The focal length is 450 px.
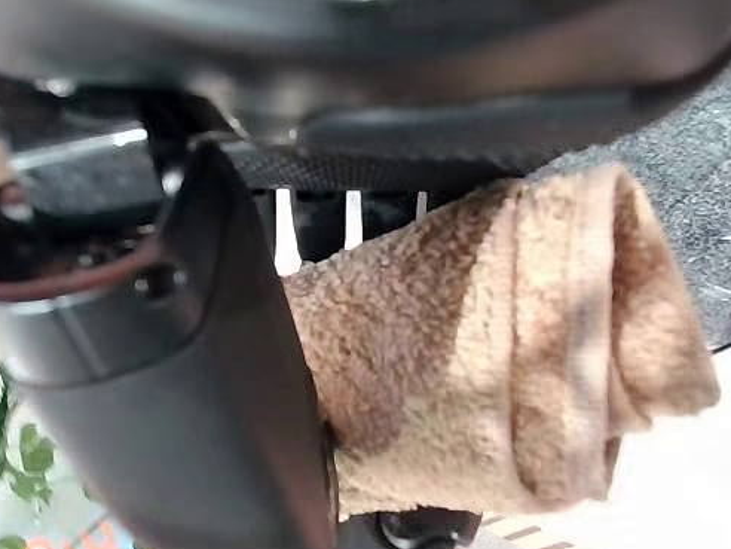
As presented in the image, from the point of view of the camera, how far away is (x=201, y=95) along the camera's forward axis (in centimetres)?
5.6

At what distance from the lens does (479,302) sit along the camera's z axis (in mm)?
98

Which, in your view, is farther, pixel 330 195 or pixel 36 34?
pixel 330 195

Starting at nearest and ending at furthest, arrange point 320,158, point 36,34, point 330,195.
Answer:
point 36,34 < point 320,158 < point 330,195

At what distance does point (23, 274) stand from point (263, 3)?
4.7cm

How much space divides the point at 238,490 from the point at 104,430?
0.026 metres

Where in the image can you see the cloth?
(499, 344)

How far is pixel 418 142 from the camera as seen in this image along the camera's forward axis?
2.39 inches

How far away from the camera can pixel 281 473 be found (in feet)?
0.274

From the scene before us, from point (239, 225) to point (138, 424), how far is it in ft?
0.113

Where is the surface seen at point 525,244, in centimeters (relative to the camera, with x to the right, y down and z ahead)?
(3.4, -0.6, 9.6)

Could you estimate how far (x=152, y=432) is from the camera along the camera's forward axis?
0.223 feet

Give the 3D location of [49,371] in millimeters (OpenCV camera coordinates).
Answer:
(-44, 13, 60)

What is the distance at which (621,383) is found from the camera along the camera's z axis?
3.66 inches

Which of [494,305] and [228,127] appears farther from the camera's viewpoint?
[494,305]

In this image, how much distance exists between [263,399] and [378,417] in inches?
1.46

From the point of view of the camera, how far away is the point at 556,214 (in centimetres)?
9.5

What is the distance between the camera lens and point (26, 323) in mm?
55
